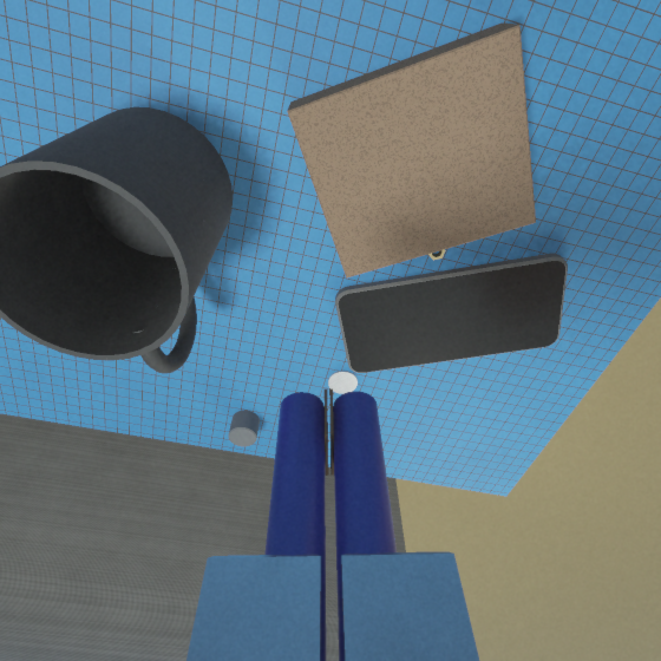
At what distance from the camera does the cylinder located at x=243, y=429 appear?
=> Around 36.4 centimeters.
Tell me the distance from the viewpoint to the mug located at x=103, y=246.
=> Around 27.5 centimeters.
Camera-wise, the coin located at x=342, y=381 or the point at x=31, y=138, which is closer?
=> The point at x=31, y=138.
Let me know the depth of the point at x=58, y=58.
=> Around 23.6 centimeters.
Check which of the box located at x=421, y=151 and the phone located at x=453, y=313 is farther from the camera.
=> The phone.
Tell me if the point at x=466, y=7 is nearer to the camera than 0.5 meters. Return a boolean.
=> True
